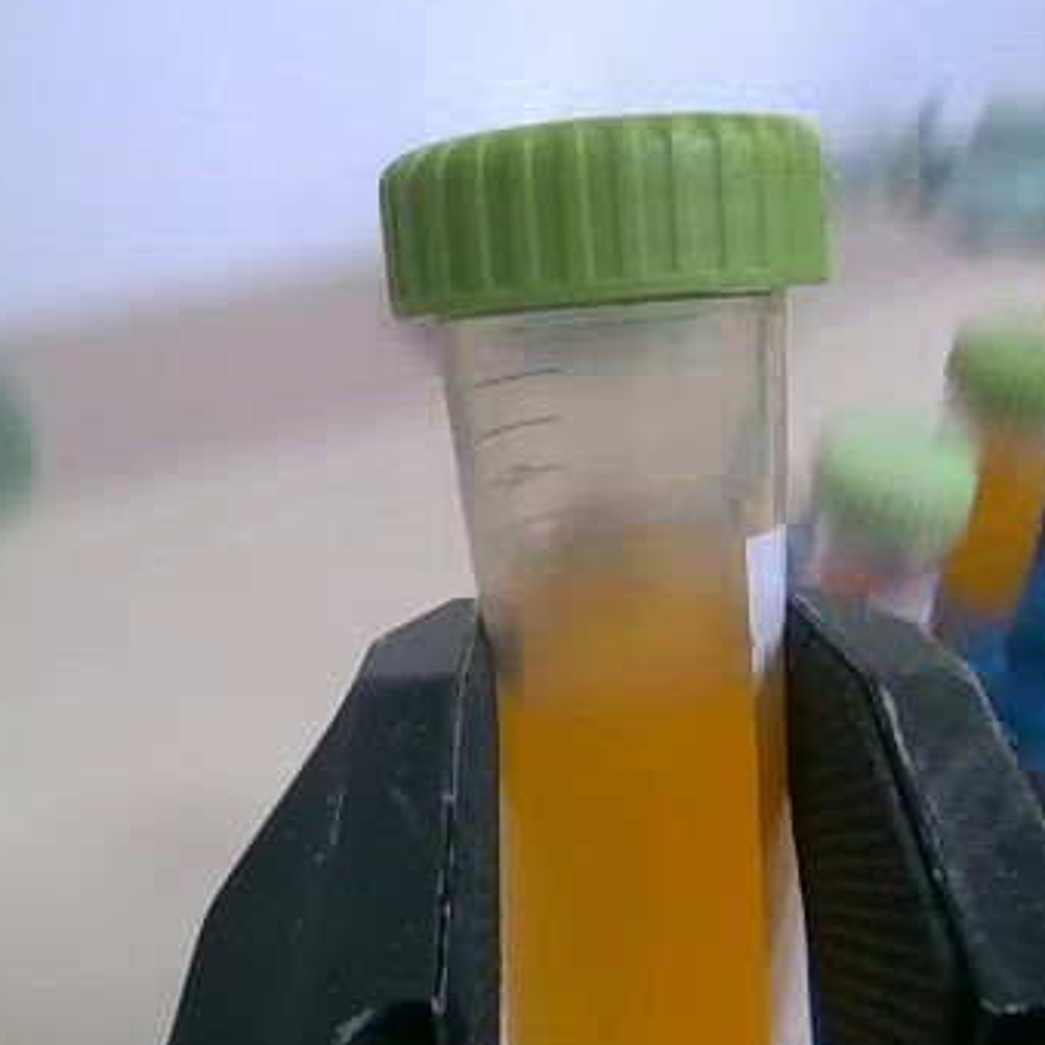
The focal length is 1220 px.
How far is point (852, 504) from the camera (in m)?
0.256
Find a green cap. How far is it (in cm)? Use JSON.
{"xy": [574, 214], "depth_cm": 7.7}
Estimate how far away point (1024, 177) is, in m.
0.723
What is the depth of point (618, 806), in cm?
8.9
